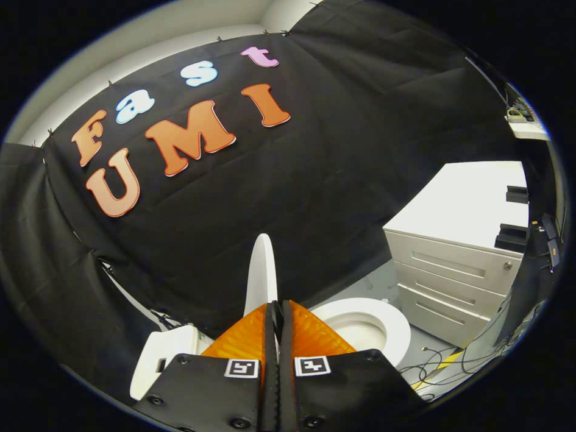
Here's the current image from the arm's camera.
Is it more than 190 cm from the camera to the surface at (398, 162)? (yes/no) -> No.
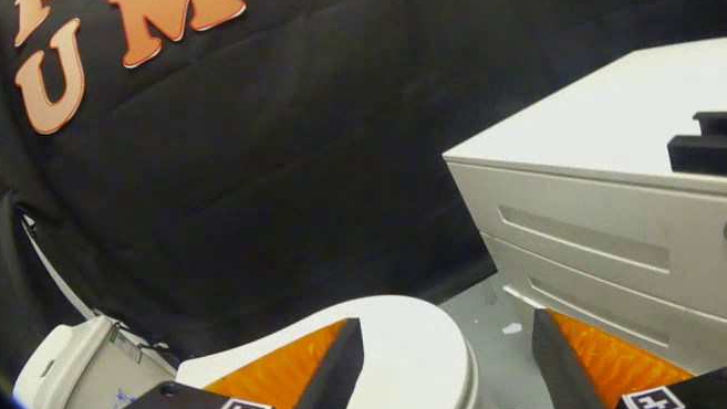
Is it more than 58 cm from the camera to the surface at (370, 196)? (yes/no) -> Yes.
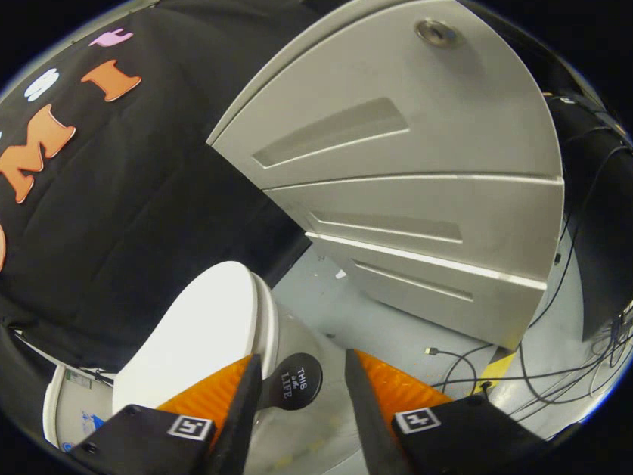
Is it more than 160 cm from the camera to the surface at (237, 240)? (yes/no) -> No.
